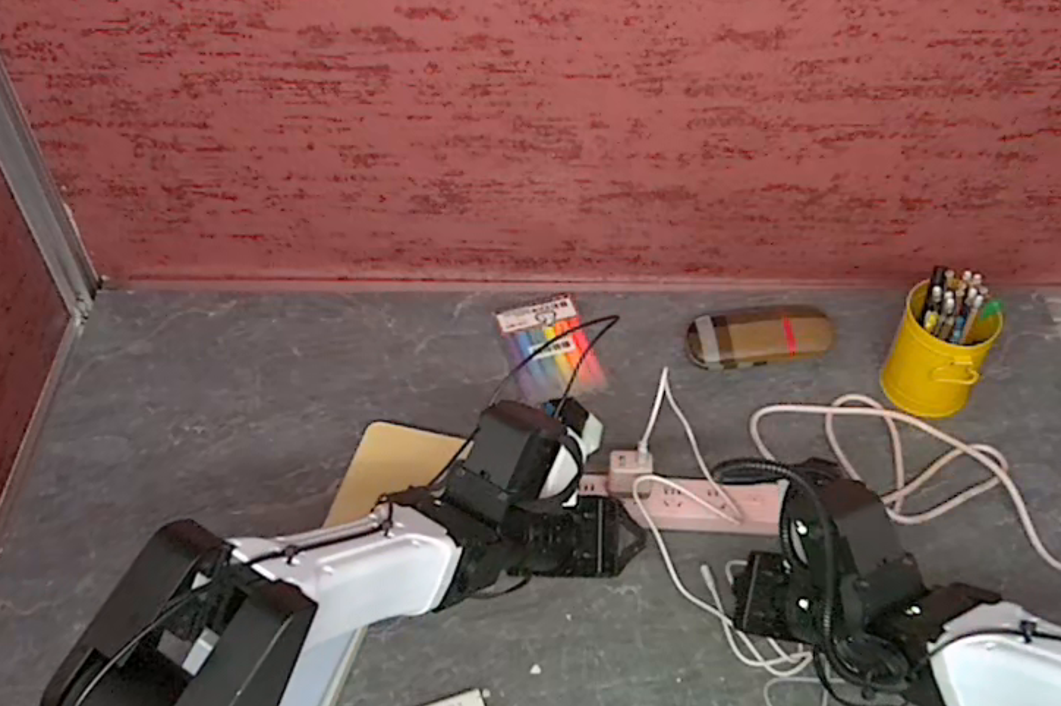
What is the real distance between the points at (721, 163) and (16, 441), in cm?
81.4
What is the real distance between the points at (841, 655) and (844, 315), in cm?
58.7
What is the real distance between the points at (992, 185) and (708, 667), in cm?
61.6
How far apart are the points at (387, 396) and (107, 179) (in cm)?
38.7
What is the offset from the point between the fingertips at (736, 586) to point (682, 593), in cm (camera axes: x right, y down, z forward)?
-4.1, 1.6, 5.0
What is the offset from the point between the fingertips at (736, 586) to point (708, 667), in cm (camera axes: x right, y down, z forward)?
-2.3, 7.4, 1.1
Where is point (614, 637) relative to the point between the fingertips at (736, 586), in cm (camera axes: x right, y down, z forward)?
-10.6, 5.1, 2.6
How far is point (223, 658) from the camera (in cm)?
50.4
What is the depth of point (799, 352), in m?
1.151
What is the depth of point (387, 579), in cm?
63.2
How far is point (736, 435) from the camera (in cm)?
111.1
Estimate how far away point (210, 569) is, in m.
0.550
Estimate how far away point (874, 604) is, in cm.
71.8
